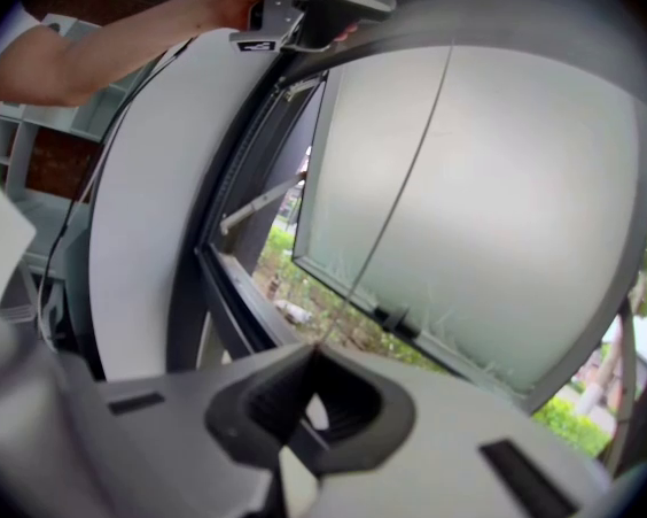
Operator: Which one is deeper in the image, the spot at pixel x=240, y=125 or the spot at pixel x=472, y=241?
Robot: Probably the spot at pixel x=240, y=125.
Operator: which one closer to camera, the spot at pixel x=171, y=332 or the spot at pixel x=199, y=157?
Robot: The spot at pixel x=199, y=157 is the nearer one.
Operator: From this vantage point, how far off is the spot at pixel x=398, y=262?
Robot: It's about 38.9 centimeters away.
